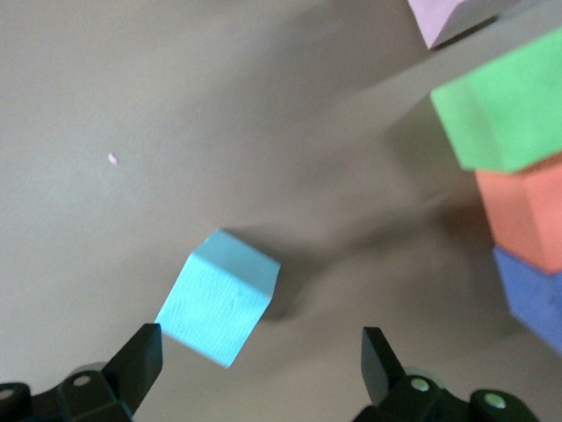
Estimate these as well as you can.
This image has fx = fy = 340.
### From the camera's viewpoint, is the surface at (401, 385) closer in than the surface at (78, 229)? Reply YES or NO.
YES.

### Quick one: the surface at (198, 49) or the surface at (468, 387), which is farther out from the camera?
The surface at (468, 387).

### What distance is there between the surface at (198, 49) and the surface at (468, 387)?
34.2 cm.

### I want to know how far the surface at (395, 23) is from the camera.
22.9 cm.

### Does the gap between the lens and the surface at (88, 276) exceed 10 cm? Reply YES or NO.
YES.

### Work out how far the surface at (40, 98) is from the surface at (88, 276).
14.6 cm.

